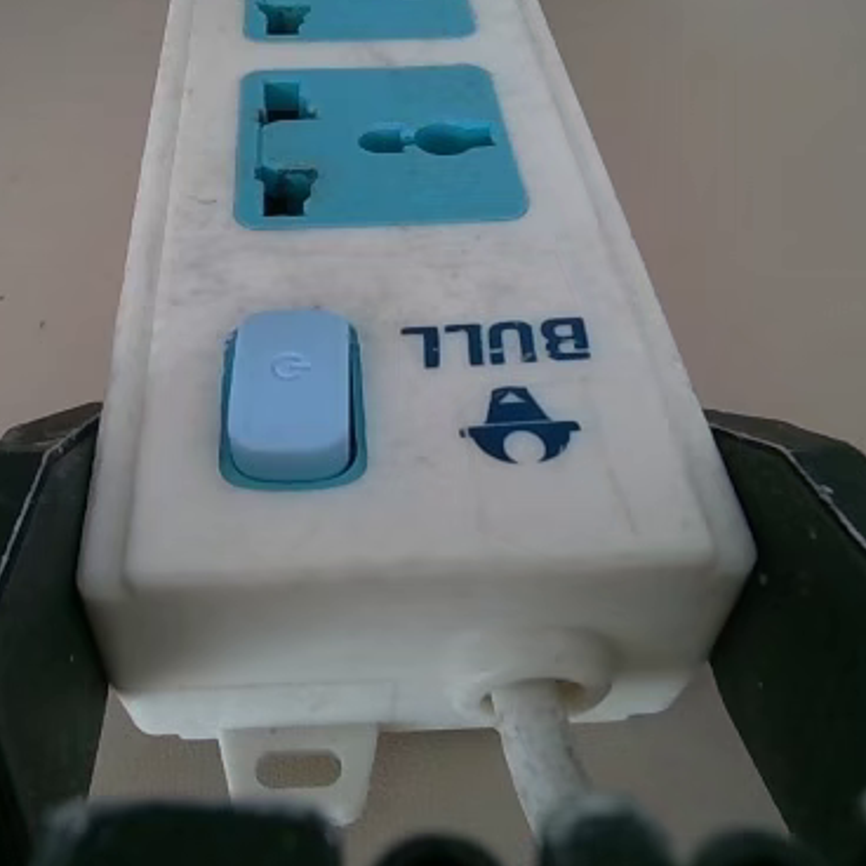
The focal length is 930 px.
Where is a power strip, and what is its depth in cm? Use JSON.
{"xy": [415, 490], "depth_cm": 7.7}
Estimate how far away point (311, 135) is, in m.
0.110
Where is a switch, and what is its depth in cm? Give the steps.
Position in the image: (290, 427)
Opposite edges: (229, 396), (351, 396)
Size in the image = 351 − 229 = 122 px
Real size ≈ 1.0 cm
Depth = focal length × real size ÷ size in the image = 930 × 1.0 ÷ 122 = 7.6 cm
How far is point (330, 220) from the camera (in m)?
0.100
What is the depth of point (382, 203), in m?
0.102
